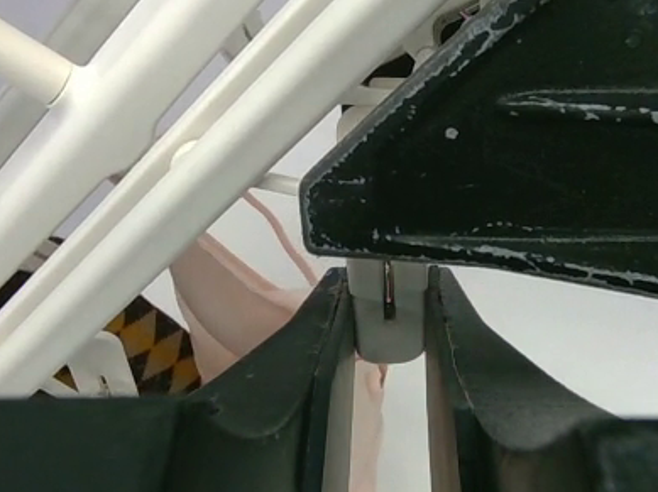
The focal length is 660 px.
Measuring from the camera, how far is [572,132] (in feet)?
0.280

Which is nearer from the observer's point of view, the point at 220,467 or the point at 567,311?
the point at 220,467

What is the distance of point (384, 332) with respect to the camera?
13.1 centimetres

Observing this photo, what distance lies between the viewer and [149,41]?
153mm

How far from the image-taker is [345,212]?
0.098 m

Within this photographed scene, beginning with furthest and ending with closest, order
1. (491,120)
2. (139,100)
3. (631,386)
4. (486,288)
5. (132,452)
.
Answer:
1. (486,288)
2. (631,386)
3. (139,100)
4. (491,120)
5. (132,452)

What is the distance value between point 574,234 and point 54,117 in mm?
133

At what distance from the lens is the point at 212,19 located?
0.146 m

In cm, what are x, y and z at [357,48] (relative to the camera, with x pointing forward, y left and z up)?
(10.4, -0.5, 3.2)

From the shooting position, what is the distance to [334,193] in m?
0.097

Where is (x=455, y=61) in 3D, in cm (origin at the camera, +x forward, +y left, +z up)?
(8.3, -1.6, 2.4)

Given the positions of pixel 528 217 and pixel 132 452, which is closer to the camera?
pixel 132 452

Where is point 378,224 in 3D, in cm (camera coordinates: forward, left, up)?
(9.8, -0.7, 0.3)

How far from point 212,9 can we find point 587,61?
0.300ft

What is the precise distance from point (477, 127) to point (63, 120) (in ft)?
0.386

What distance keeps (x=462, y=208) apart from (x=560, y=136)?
0.056ft

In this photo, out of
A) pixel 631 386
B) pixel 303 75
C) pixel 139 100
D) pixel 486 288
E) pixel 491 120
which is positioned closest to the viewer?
pixel 491 120

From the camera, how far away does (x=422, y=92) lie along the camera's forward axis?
0.282 ft

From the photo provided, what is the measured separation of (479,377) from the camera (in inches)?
3.35

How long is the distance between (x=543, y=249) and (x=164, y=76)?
0.334 ft

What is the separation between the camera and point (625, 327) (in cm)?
51.6

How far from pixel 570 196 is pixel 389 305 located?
48 mm

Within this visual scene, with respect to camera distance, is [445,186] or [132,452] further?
[445,186]
